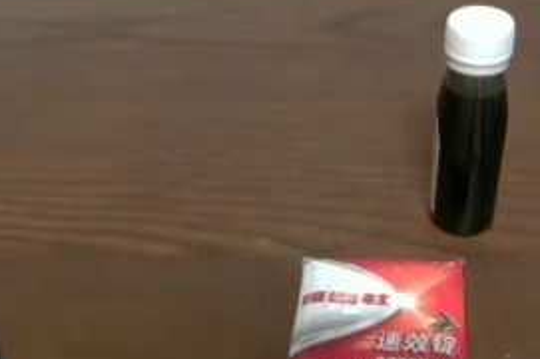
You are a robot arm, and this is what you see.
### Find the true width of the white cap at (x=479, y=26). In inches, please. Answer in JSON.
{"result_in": 1}

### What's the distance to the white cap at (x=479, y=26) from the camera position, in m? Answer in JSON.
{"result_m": 0.28}

